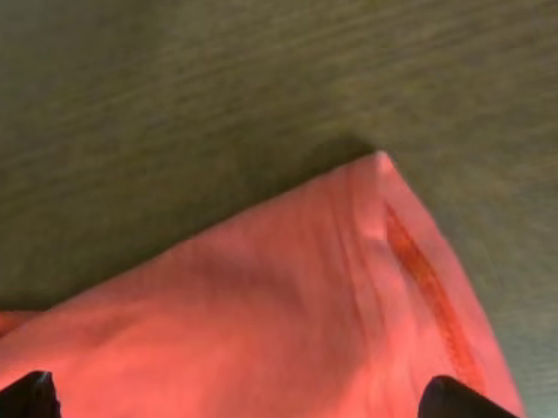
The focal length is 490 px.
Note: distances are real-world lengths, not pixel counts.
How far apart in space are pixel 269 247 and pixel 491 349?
0.074m

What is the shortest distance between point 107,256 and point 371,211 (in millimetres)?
95

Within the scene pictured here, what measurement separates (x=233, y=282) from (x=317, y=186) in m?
0.042

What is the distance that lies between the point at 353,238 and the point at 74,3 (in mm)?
141

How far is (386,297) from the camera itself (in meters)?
0.152

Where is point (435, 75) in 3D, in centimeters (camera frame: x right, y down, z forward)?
(5.0, -4.3, 16.2)

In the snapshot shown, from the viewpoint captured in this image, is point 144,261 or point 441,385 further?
point 144,261

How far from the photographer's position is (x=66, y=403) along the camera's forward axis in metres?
0.166

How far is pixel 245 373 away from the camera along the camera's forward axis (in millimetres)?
158

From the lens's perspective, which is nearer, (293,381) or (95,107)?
(293,381)

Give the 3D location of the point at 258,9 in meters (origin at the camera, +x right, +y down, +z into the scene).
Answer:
(-0.008, -0.071, 0.174)

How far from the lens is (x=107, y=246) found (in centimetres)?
17.4

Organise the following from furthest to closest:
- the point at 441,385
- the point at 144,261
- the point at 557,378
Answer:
the point at 144,261 > the point at 557,378 > the point at 441,385

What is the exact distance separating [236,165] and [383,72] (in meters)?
0.058

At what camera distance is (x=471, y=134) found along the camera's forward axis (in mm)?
158

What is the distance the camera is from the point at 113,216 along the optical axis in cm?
17.5

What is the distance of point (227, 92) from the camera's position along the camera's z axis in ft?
0.566

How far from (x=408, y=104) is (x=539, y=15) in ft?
0.154

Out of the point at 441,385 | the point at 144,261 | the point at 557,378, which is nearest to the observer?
the point at 441,385

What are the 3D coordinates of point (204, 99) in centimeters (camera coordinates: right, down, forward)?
(-2.7, -3.9, 17.4)

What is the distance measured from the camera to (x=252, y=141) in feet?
0.555

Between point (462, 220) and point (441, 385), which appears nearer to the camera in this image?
point (441, 385)

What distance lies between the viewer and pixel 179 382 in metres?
0.162
